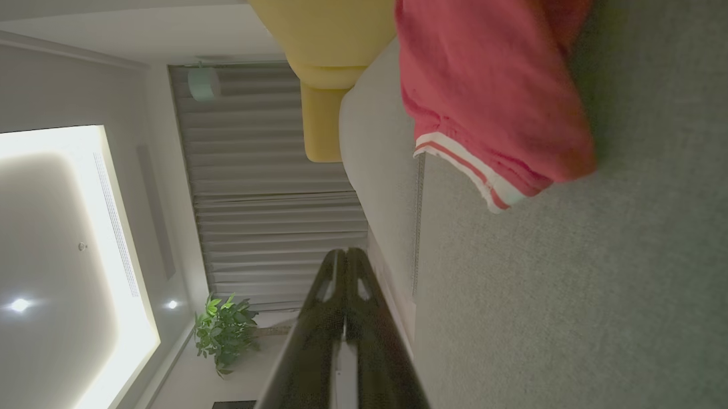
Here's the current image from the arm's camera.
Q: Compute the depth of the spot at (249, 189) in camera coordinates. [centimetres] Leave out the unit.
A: 375.8
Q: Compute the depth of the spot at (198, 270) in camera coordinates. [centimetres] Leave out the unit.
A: 391.5
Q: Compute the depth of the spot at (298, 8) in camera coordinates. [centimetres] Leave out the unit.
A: 64.5
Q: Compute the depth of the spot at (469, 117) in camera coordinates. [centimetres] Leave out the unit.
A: 15.9
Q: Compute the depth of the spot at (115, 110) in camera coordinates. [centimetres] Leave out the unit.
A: 287.1
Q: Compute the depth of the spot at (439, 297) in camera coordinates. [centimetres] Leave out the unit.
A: 32.1
